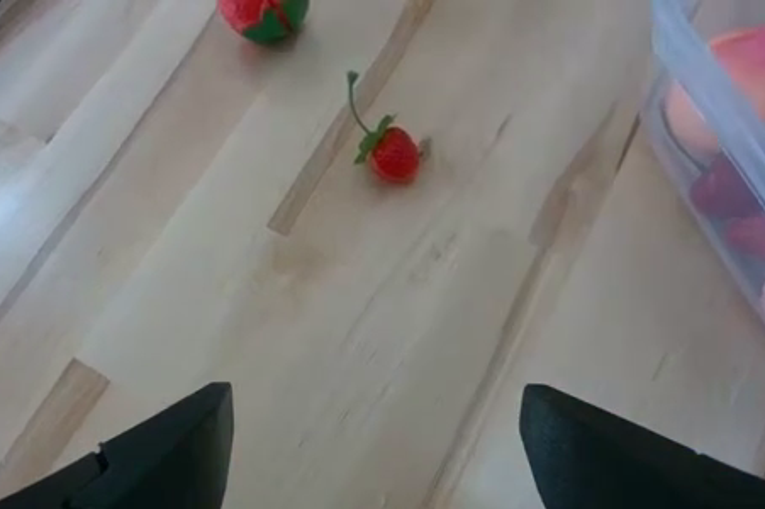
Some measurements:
How far does the tupperware at pixel 762,185 sit to either side of the jaws?
For the tupperware at pixel 762,185: 13.1 cm to the right.
To aim at the small red strawberry at pixel 389,150, where should the TCP go, across and up or down?
Move 1.7 cm to the right and 3.9 cm up.
fingertips to the tupperware at pixel 762,185, forward component along the approach axis only?
8.4 cm more.
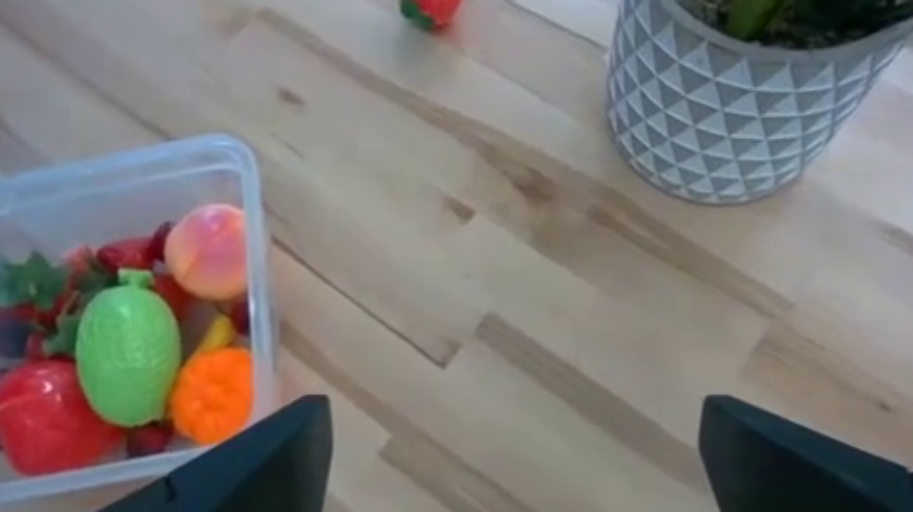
How far does the potted plant at pixel 754,51 sit to either side of the jaws?
For the potted plant at pixel 754,51: 10.5 cm to the right.
To aim at the red toy strawberry at pixel 442,0, where should the TCP go, across and up or down?
Move 3.2 cm to the left and 10.5 cm up.
fingertips to the green fruit at pixel 128,343, forward component along the approach axis only?
18.0 cm more.
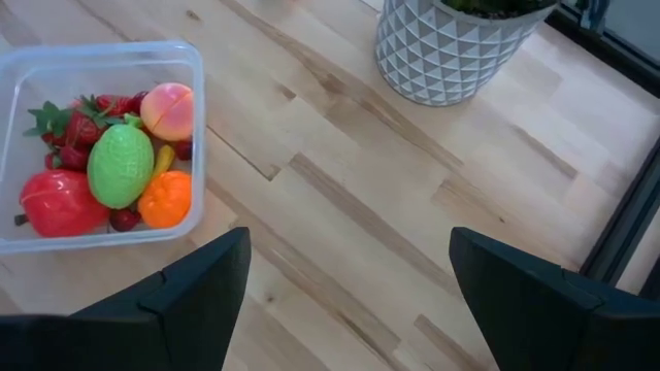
How far does the red berry at pixel 125,217 sit to either side of the jaws?
For the red berry at pixel 125,217: 18.6 cm to the left.
To aim at the potted plant at pixel 448,40, where should the TCP go, across and up or down?
Move 8.5 cm to the right and 7.0 cm up.
fingertips to the green fruit at pixel 120,165, forward component along the approach axis only?
15.0 cm more.
